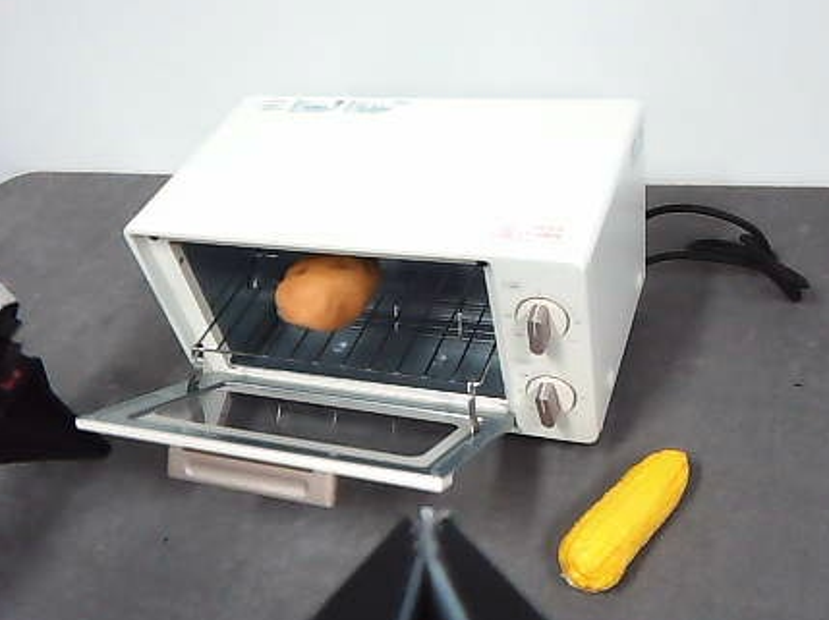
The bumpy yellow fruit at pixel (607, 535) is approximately 4.1 centimeters in width.
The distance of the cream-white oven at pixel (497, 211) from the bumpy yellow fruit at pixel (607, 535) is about 23.3 centimeters.
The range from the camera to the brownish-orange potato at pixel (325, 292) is 64.0 centimeters.
